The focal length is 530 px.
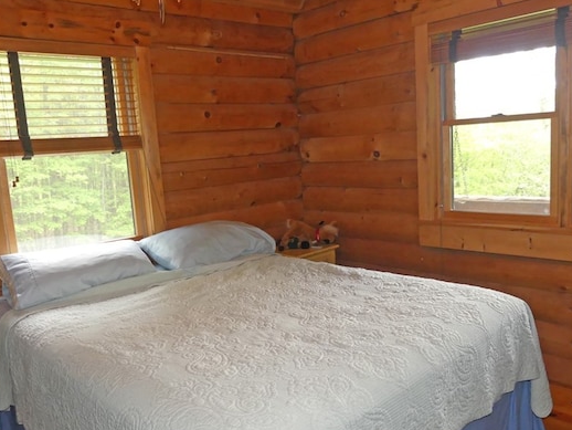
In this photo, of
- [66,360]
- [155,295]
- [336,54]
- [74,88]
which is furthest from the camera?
[336,54]

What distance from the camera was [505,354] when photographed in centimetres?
194

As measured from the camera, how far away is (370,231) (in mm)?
3664

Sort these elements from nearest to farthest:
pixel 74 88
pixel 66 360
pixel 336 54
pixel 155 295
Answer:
pixel 66 360, pixel 155 295, pixel 74 88, pixel 336 54

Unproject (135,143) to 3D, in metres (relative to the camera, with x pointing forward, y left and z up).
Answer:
(3.13, 0.90, 0.43)

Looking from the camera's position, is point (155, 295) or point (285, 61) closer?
point (155, 295)

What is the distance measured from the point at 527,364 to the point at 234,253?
1.61 meters

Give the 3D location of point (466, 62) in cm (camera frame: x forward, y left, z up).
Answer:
(308, -104, 87)

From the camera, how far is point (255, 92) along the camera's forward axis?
3755 millimetres

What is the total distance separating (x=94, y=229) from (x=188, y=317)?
1.18 metres

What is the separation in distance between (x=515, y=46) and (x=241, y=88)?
1.74 metres

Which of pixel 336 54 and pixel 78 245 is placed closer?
pixel 78 245

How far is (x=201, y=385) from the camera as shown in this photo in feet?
4.87

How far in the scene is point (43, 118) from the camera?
2.78m

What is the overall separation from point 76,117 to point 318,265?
1552 mm

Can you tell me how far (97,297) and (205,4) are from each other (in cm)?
202

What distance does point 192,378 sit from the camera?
5.02ft

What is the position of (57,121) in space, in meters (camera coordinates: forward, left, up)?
(2.83, 1.23, 0.50)

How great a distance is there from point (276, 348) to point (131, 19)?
2.24m

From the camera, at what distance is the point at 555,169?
2.76m

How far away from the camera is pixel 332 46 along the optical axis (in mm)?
3689

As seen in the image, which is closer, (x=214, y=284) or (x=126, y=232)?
(x=214, y=284)

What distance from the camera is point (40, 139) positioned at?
2.76 metres
